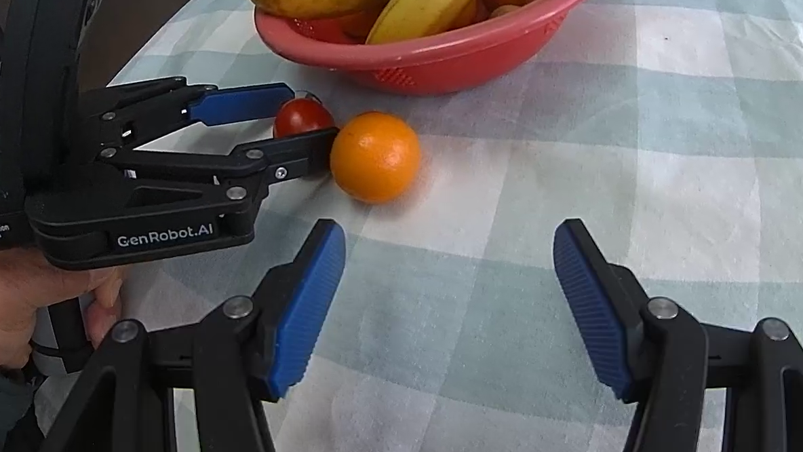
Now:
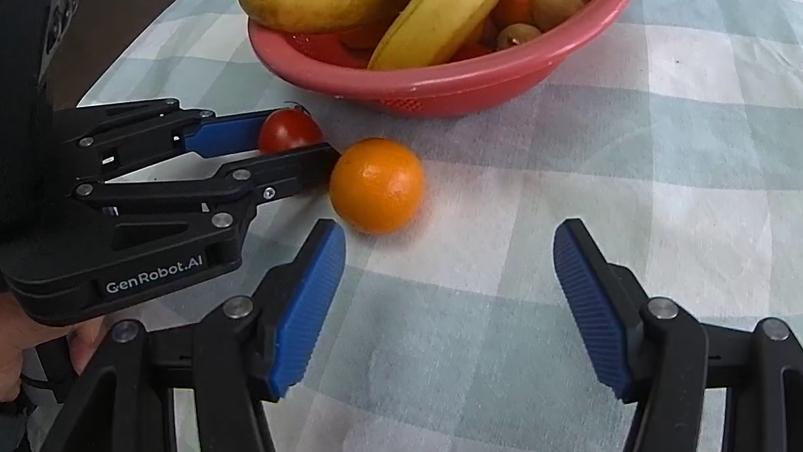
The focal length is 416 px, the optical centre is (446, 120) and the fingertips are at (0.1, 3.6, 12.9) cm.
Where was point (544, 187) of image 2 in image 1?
[531, 156]
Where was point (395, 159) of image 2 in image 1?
[391, 132]
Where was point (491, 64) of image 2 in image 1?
[472, 33]
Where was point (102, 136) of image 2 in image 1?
[122, 111]
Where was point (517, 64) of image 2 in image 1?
[495, 32]
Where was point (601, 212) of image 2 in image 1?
[586, 179]
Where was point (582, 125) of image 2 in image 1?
[569, 98]
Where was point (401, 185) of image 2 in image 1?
[396, 156]
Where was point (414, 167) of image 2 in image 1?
[408, 140]
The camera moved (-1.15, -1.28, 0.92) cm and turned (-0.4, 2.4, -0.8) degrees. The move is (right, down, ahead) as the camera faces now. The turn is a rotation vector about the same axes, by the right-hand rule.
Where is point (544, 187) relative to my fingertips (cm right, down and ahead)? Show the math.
In image 1: (531, 156)
Lens distortion: small
Corrected for the turn = (531, 156) rotated by (0.4, -2.4, 0.8) degrees = (512, 154)
Shift in y = 154 - 187 = -33 px
Pixels from centre = 154 - 120 = 34 px
Depth = (focal length * move down - pixels from centre * move ahead) / shift = (416 * (-1.28) - 34 * 0.92) / (-33) = (-532.48 - 31.28) / (-33) = -563.76 / (-33) = 17.1 cm
Right of the camera = (x - centre x) * depth / focal length = (544 - 446) * 17.1 / 416 = 4.0 cm
Down from the camera = (y - centre y) * depth / focal length = (187 - 120) * 17.1 / 416 = 2.8 cm
Offset = (right, down, depth) - fingertips = (4.0, 2.8, 17.1) - (0.1, 3.6, 12.9) = (3.9, -0.8, 4.2) cm
Is that point where the fingertips would close? no
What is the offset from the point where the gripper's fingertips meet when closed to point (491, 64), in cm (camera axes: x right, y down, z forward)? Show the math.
In image 1: (472, 33)
Lens distortion: small
Corrected for the turn = (472, 33) rotated by (0.4, -2.4, 0.8) degrees = (456, 30)
Shift in x = 456 - 491 = -35 px
Pixels from centre = 456 - 446 = 10 px
Depth = (focal length * move right - pixels from centre * move ahead) / shift = (416 * (-1.15) - 10 * 0.92) / (-35) = (-478.4 - 9.2) / (-35) = -487.6 / (-35) = 13.9 cm
Right of the camera = (x - centre x) * depth / focal length = (491 - 446) * 13.9 / 416 = 1.5 cm
Down from the camera = (y - centre y) * depth / focal length = (64 - 120) * 13.9 / 416 = -1.9 cm
Offset = (right, down, depth) - fingertips = (1.5, -1.9, 13.9) - (0.1, 3.6, 12.9) = (1.4, -5.5, 1.0) cm
Is that point where the fingertips would close? no
